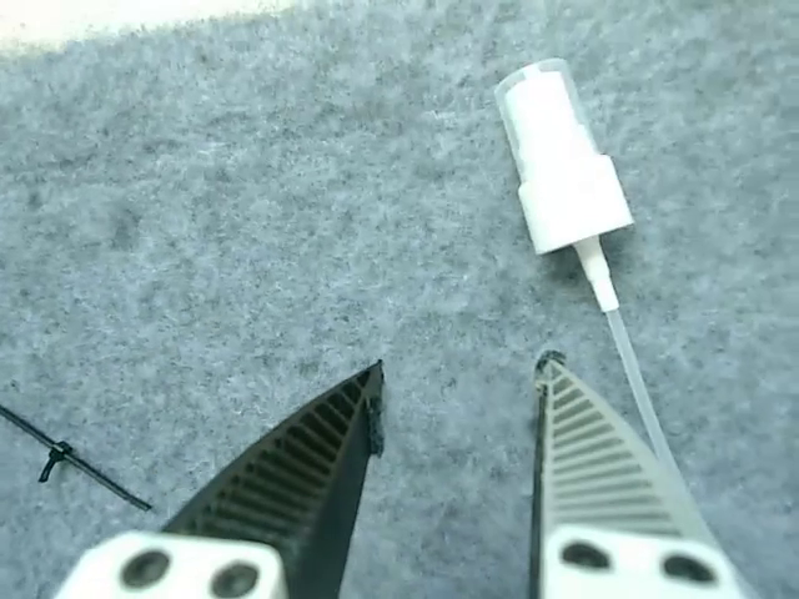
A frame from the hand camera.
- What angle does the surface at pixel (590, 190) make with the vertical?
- 73°.
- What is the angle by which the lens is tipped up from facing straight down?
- 12°.
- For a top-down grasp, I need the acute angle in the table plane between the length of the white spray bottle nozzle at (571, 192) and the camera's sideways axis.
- 72°.
